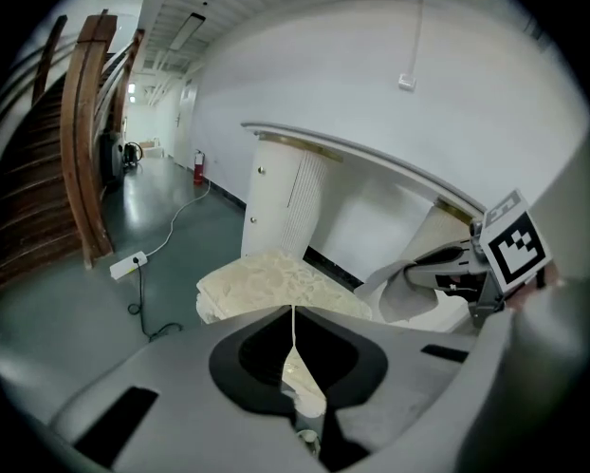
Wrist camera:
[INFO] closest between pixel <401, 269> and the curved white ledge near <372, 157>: pixel <401, 269>
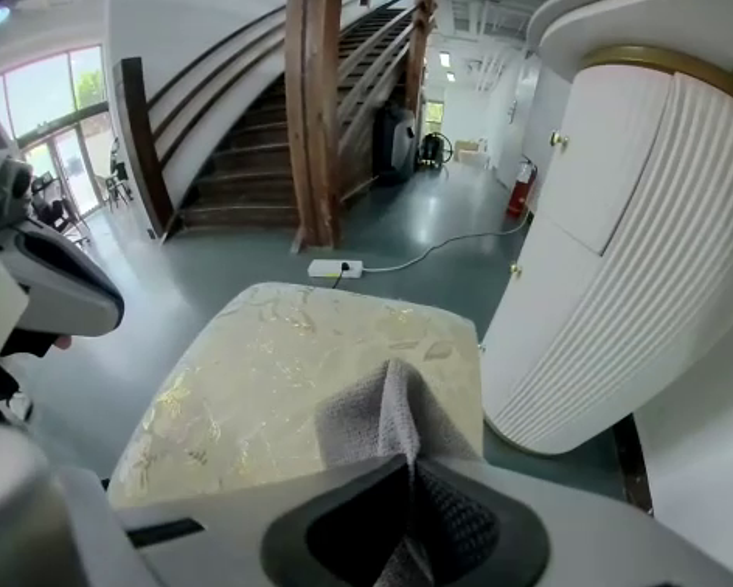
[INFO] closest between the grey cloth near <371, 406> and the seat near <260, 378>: grey cloth
